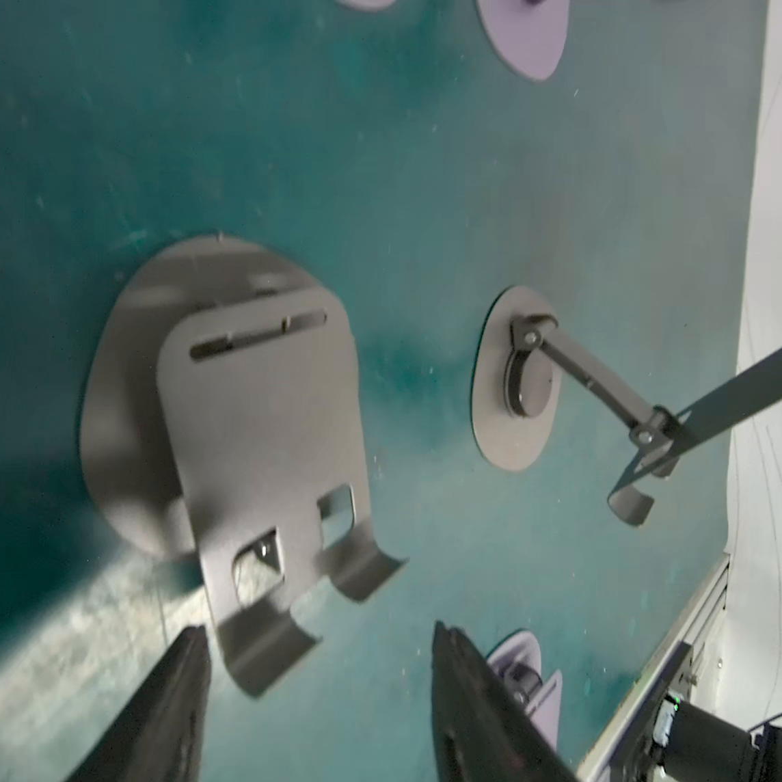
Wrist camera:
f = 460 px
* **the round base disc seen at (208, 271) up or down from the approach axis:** up
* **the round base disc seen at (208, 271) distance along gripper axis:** 5.7 cm
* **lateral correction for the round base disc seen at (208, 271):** left
